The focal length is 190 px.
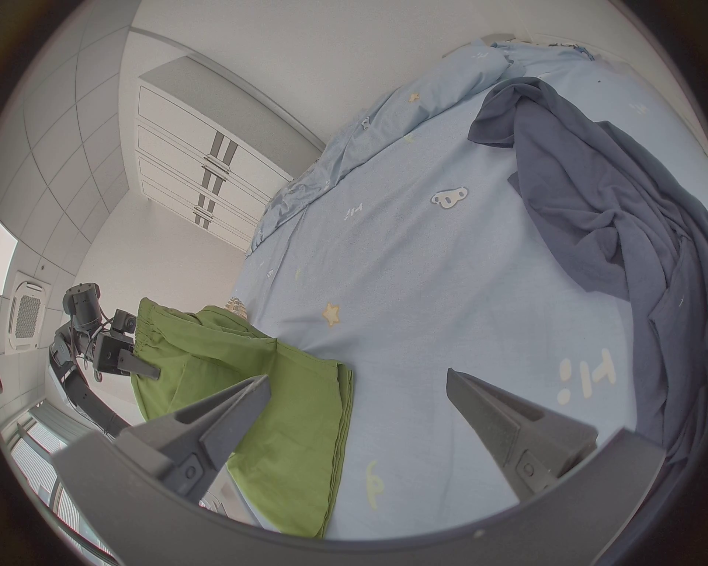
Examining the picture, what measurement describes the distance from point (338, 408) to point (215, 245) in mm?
3307

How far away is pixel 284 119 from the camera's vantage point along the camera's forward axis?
4.017 ft

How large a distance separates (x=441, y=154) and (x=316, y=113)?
4.951 ft

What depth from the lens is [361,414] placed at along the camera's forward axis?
0.186 meters

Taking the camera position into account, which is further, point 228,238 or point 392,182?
point 228,238

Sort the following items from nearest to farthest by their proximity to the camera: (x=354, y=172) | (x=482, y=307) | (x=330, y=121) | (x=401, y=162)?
(x=482, y=307), (x=401, y=162), (x=354, y=172), (x=330, y=121)

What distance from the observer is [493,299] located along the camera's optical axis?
0.485ft

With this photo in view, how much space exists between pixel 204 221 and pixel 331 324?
2507mm

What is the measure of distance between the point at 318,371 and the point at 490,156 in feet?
1.247

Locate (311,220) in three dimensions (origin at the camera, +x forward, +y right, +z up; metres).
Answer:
(0.584, -0.134, 0.201)

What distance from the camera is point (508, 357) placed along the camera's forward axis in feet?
0.392

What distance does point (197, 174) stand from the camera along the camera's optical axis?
48.75 inches

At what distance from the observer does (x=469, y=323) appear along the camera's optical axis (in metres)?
0.155

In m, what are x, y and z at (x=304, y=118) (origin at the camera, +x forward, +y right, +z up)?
(1.226, -0.399, 1.351)

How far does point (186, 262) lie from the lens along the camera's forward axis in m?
2.451

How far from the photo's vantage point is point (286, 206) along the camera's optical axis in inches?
32.56

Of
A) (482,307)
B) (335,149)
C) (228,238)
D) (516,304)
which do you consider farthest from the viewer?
(228,238)

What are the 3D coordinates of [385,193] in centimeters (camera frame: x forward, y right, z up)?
(34.4, 6.3, 17.5)

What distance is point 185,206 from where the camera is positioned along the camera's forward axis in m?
1.645

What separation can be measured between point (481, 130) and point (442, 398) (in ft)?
1.036

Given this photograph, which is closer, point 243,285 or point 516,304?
point 516,304

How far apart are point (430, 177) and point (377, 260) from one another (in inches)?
6.34

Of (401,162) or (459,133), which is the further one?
(401,162)
